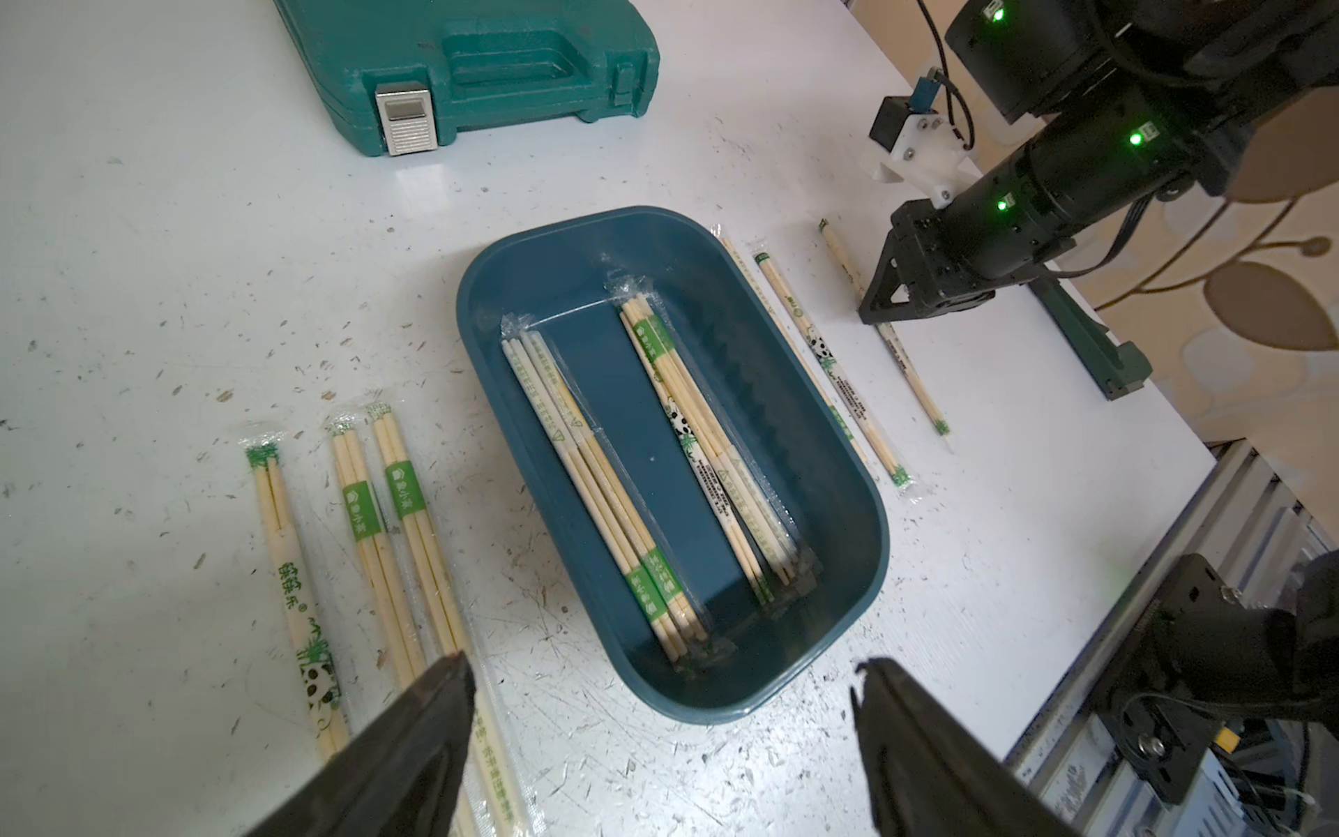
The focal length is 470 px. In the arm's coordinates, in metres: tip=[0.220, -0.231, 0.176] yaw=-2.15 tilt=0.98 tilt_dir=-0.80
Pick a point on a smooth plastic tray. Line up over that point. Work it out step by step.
Smooth plastic tray: pixel (541, 274)
Where the gripper would land: (570, 676)
Gap right in the image ≈ -0.040 m
Gap up in the image ≈ 0.196 m
Image right, in the arm's axes = (cos(yaw), sin(yaw)) = (cos(-2.15), sin(-2.15)) = (-0.547, -0.837)
Image up, in the arm's axes = (-sin(yaw), cos(yaw)) = (0.837, -0.547)
Move = gap right × image right + gap up × image up = -0.040 × (-0.547, -0.837) + 0.196 × (0.837, -0.547) = (0.186, -0.074) m
Goal = tip + move = (0.220, -0.231) + (0.186, -0.074) = (0.406, -0.305) m
Length of the move = √(0.186² + (-0.074)²) = 0.200 m
Lined up before moving (within 0.02 m)? 0.200 ≥ 0.02, so no
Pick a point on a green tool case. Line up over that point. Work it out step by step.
Green tool case: pixel (495, 62)
Where the gripper would land: (570, 676)
Gap right in the image ≈ -0.094 m
Gap up in the image ≈ 0.379 m
Image right, in the arm's axes = (cos(yaw), sin(yaw)) = (cos(-2.15), sin(-2.15)) = (-0.547, -0.837)
Image up, in the arm's axes = (-sin(yaw), cos(yaw)) = (0.837, -0.547)
Move = gap right × image right + gap up × image up = -0.094 × (-0.547, -0.837) + 0.379 × (0.837, -0.547) = (0.369, -0.129) m
Goal = tip + move = (0.220, -0.231) + (0.369, -0.129) = (0.589, -0.360) m
Length of the move = √(0.369² + (-0.129)²) = 0.391 m
Lined up before moving (within 0.02 m)? 0.391 ≥ 0.02, so no
